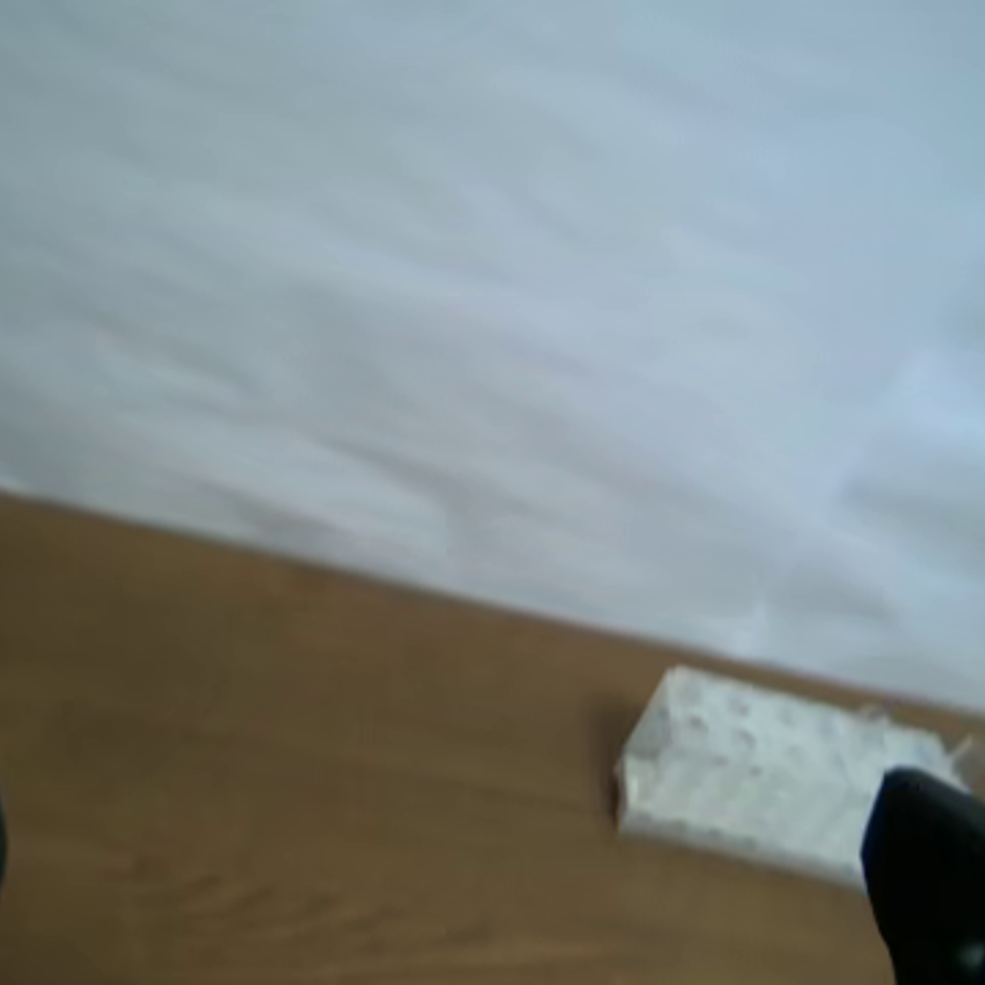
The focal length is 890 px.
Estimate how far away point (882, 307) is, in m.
0.539
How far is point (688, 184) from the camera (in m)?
0.506
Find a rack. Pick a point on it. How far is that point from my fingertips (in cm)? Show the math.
Where the fingertips would meet: at (429, 823), depth ≈ 9.6 cm
Rack: at (772, 775), depth ≈ 50.2 cm
Forward = object depth − fingertip depth = 50.2 − 9.6 = 40.6 cm
Right of the fingertips ≈ 19.7 cm
Down from the fingertips ≈ 12.4 cm
Distance = √(forward² + right² + down²) = √(40.6² + 19.7² + 12.4²) = 46.8 cm
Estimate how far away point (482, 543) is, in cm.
65.6
